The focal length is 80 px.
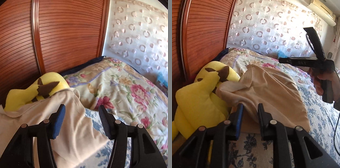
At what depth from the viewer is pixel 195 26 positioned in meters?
0.334

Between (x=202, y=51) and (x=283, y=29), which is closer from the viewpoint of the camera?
(x=202, y=51)

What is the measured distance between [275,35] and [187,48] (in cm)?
176.6

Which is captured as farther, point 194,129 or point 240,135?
point 194,129

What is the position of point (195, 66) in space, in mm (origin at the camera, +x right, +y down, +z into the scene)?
(-447, -134, 501)

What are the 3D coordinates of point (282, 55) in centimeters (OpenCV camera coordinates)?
(62.3, -66.2, 180.7)

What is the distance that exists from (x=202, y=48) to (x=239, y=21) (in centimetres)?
143.4

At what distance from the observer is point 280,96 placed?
186mm

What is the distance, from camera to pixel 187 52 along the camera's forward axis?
1.209 feet

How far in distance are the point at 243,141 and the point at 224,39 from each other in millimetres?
1074

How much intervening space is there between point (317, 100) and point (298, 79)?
0.817 m

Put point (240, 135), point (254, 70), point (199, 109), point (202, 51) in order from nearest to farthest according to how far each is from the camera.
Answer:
point (240, 135), point (199, 109), point (254, 70), point (202, 51)

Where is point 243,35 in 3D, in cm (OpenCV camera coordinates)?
(-26.2, -108.1, 167.6)

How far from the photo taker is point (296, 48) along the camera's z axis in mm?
1746

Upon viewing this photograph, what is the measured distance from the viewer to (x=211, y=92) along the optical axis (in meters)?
0.266

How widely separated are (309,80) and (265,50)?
119.7 cm

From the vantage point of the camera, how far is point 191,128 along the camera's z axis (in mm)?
160

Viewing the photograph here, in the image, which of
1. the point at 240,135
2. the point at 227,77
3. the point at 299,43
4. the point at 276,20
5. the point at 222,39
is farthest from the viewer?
the point at 299,43

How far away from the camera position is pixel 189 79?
1.515 ft

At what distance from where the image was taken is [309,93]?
1.015 ft

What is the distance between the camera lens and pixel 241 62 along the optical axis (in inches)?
34.61

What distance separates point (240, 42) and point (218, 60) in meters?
1.243

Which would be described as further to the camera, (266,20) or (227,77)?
(266,20)
